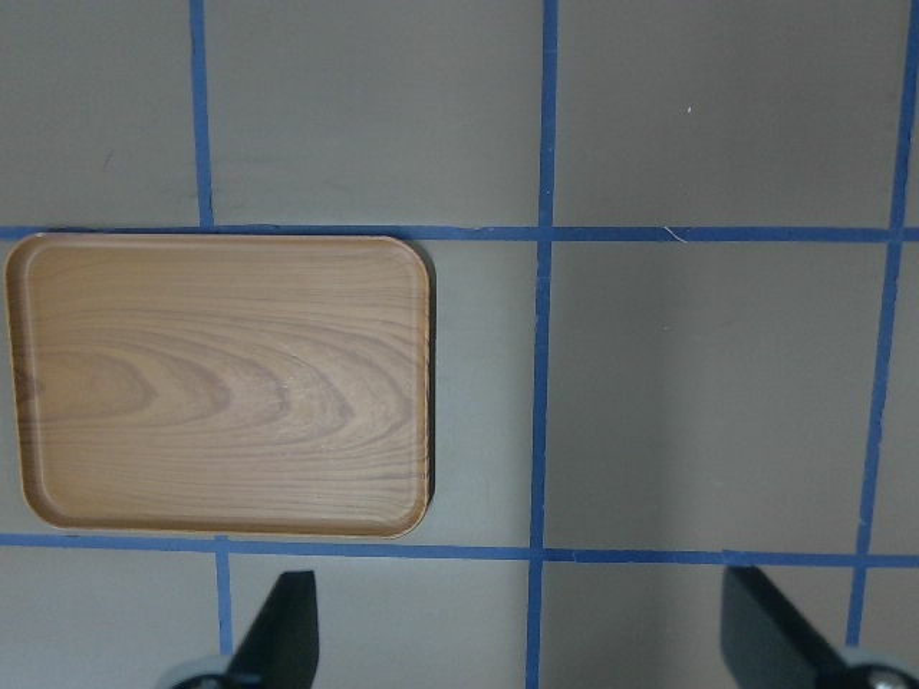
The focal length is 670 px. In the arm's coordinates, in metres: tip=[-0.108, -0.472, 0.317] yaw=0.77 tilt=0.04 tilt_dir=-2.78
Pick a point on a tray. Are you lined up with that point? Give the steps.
Tray: at (216, 383)
Spot straight below the gripper: (500, 381)
Gap right in the picture ≈ -0.210 m
Gap up in the picture ≈ 0.002 m
Picture right, in the arm's axes = (cos(yaw), sin(yaw)) = (cos(0.77), sin(0.77)) = (0.718, 0.696)
Picture up, in the arm's axes = (-sin(yaw), cos(yaw)) = (-0.696, 0.718)
Move = gap right * picture right + gap up * picture up = -0.210 * (0.718, 0.696) + 0.002 * (-0.696, 0.718) = (-0.152, -0.145) m
Goal = tip + move = (-0.108, -0.472) + (-0.152, -0.145) = (-0.260, -0.617) m
Length of the move = sqrt((-0.152)^2 + (-0.145)^2) = 0.210 m
Lined up (within 0.02 m)? 0.210 >= 0.02, so no
